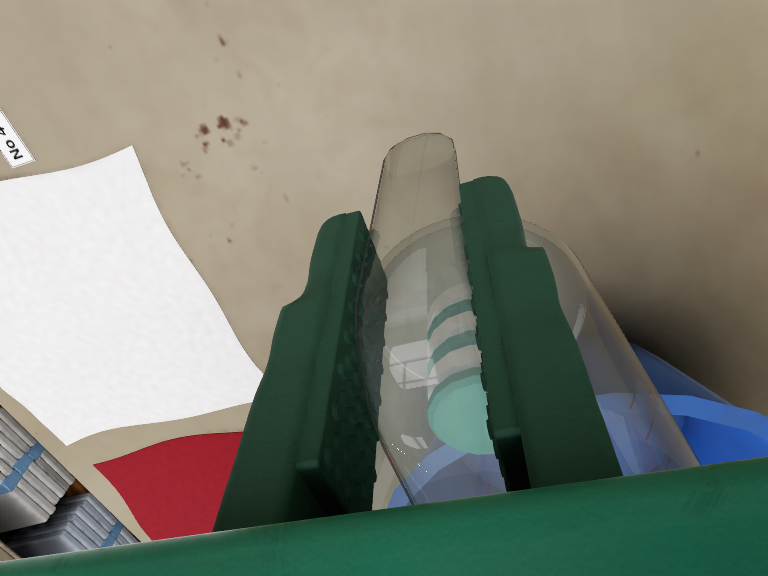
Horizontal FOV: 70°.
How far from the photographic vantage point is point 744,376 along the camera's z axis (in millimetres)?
438

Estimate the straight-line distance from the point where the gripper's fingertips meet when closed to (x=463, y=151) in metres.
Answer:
0.23

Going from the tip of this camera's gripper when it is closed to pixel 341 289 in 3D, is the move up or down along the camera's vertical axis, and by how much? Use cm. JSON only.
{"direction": "down", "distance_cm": 2.2}

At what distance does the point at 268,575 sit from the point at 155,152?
374 millimetres

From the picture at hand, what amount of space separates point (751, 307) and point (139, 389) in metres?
0.50

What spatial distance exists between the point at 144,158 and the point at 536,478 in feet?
1.24

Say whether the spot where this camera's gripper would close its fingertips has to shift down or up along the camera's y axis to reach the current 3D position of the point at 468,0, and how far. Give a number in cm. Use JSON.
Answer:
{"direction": "up", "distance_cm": 14.0}

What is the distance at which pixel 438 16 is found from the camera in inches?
12.41

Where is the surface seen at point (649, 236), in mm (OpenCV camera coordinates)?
(182, -35, 379)

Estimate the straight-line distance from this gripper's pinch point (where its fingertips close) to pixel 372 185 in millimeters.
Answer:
235

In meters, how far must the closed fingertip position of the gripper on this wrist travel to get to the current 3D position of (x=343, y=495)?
0.08

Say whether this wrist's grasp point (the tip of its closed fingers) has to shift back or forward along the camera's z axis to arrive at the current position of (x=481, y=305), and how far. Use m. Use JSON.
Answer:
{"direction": "back", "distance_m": 0.056}

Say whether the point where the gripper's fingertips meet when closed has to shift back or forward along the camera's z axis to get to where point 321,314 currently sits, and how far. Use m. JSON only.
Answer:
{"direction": "back", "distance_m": 0.046}

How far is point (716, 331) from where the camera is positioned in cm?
41.7

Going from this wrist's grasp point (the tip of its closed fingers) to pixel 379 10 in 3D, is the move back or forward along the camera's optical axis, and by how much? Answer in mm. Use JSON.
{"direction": "forward", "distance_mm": 172}

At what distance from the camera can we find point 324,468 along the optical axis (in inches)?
2.95

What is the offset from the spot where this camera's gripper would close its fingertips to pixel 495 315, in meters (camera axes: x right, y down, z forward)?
(0.008, 0.026, -0.059)

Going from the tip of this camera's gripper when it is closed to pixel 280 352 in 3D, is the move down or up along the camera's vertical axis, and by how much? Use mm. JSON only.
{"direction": "down", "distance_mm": 32}

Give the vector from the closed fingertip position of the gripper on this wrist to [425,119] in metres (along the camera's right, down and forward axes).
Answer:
(0.017, -0.085, 0.203)

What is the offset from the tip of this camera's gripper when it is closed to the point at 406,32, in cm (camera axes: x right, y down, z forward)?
(0.4, -12.7, 17.7)
